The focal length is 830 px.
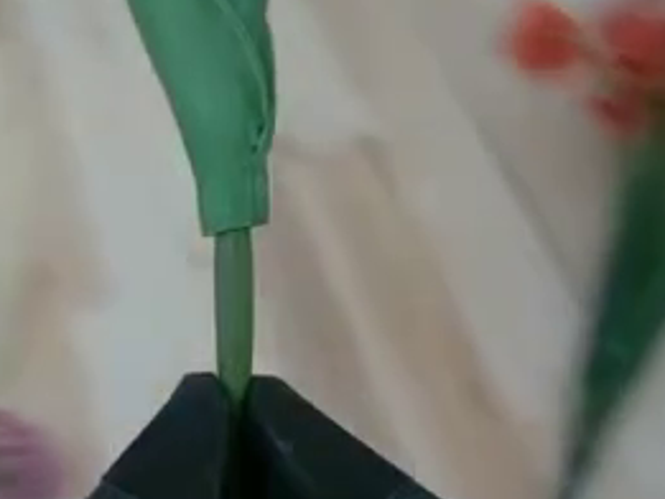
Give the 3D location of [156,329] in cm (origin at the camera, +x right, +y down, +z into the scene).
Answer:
(-8.6, 3.9, 39.5)

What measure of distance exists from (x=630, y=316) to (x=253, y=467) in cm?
29.1

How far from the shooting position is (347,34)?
1.448 feet

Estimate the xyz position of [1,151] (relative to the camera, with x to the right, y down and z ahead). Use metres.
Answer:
(-0.196, -0.059, 0.464)

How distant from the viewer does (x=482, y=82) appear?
41.2cm

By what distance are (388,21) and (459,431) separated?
0.212 metres

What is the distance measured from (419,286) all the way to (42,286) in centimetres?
19.4

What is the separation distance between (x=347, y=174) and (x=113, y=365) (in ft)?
0.481

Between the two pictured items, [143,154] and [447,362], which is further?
[143,154]

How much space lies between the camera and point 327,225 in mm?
399

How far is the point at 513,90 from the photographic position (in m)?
0.407

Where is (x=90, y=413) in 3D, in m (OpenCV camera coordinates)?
(-0.117, 0.080, 0.384)

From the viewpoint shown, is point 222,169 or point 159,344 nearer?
point 222,169

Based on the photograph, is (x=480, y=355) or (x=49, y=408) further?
(x=49, y=408)

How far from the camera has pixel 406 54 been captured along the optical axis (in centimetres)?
42.8

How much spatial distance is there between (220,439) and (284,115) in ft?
1.169

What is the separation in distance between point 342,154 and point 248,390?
319mm

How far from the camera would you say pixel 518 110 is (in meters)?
0.402

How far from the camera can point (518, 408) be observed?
1.142 feet

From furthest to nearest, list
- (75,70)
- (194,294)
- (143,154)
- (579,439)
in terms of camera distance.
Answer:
(75,70) > (143,154) > (194,294) > (579,439)

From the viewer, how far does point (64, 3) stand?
0.500 metres

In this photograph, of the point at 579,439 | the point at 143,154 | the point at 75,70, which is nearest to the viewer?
the point at 579,439

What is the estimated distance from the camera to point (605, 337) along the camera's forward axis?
1.158 feet
